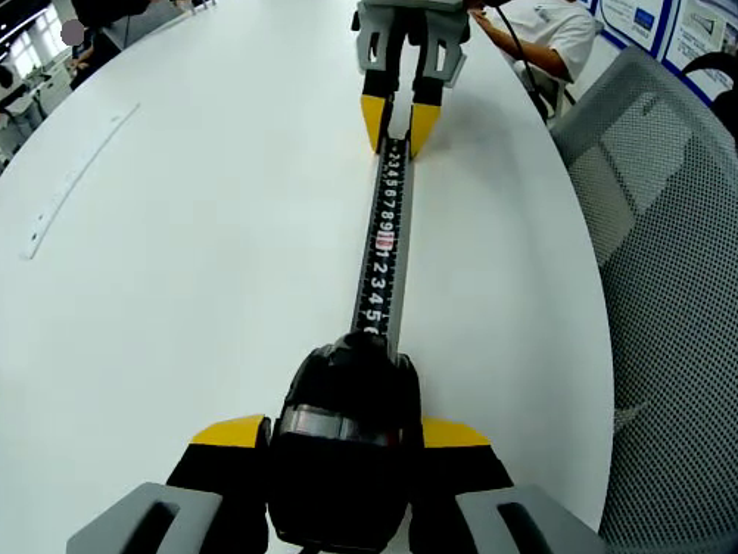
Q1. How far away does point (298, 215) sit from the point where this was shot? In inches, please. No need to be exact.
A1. 9 in.

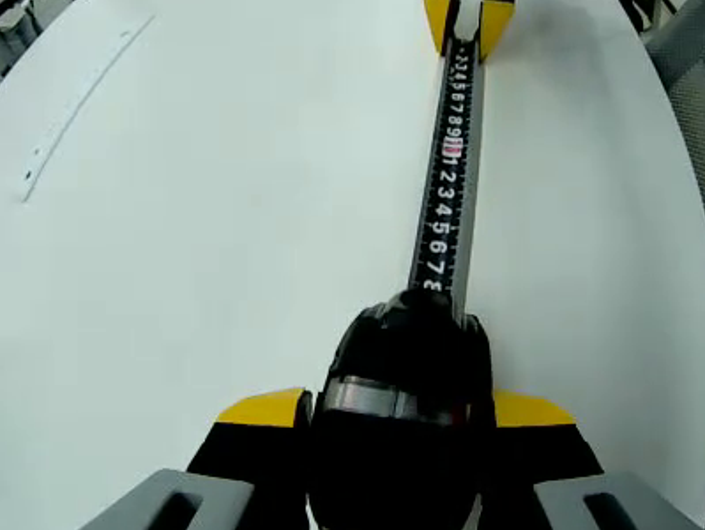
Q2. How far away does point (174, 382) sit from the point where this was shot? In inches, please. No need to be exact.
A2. 7 in.

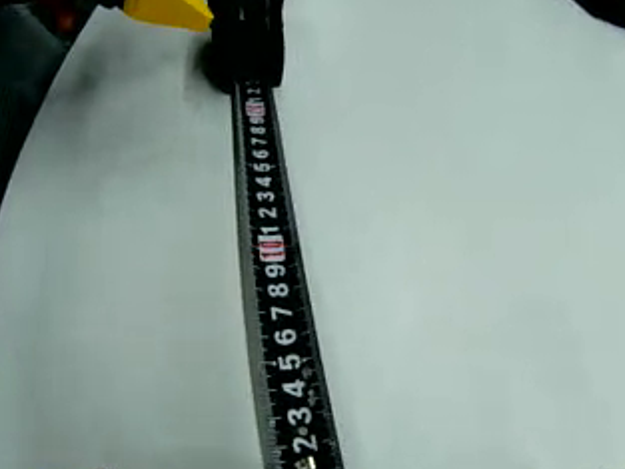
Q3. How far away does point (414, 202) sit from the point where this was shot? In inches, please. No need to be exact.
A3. 8 in.

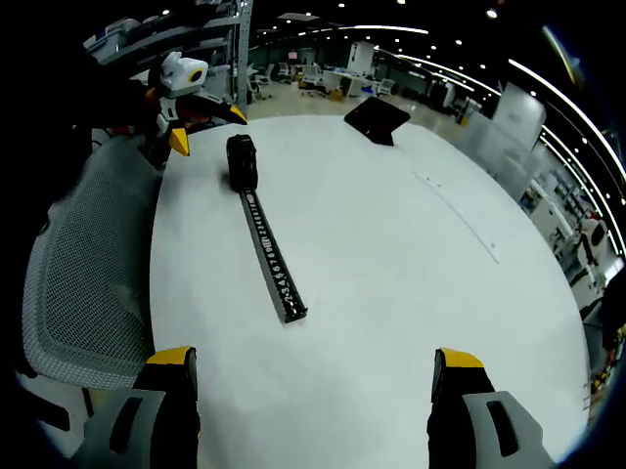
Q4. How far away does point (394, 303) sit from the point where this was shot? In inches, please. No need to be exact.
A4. 9 in.

